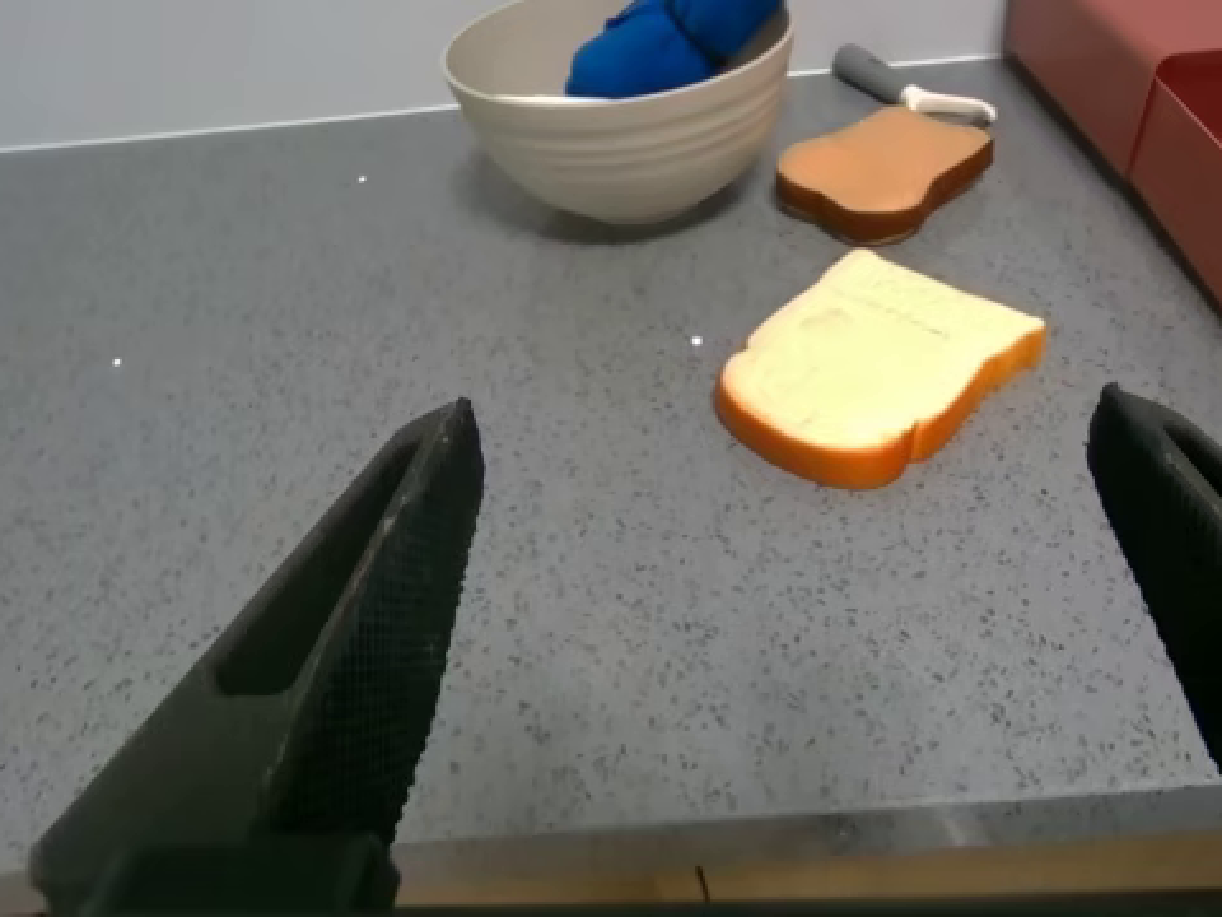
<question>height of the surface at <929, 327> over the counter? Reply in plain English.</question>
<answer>Measured up from the counter, the surface at <929, 327> is at 2.1 cm.</answer>
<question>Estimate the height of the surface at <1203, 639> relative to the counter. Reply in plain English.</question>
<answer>The surface at <1203, 639> is 17.3 cm above the counter.</answer>
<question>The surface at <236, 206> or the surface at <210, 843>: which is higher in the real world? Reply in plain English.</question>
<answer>Of the surface at <236, 206> and the surface at <210, 843>, the surface at <210, 843> is higher.</answer>
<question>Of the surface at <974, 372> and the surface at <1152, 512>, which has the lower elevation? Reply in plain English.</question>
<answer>The one that's lower is the surface at <974, 372>.</answer>
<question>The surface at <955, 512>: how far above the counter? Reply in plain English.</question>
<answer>Relative to the counter, the height of the surface at <955, 512> is 0.0 cm.</answer>
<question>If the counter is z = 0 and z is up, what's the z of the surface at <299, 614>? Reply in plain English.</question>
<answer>The surface at <299, 614> is 19.2 cm above the counter.</answer>
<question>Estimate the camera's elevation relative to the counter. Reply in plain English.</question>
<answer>The lens's height over the counter is 25.8 cm.</answer>
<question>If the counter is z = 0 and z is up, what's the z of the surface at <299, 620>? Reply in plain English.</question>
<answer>Measured up from the counter, the surface at <299, 620> is at 19.2 cm.</answer>
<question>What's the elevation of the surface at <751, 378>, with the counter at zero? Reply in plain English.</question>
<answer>Relative to the counter, the height of the surface at <751, 378> is 2.0 cm.</answer>
